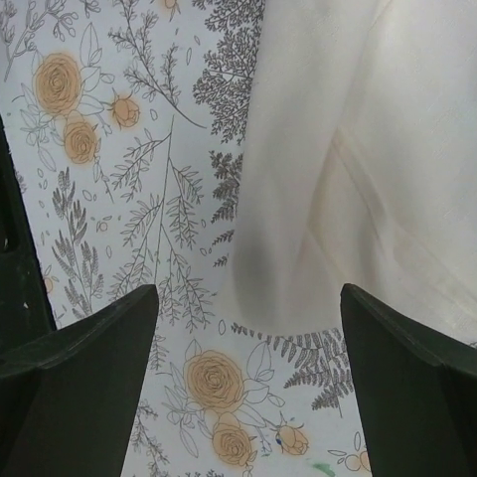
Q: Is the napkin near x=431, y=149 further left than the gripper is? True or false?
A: false
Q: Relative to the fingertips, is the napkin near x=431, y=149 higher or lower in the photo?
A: higher
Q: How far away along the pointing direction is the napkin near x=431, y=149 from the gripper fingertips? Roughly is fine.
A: 72 millimeters
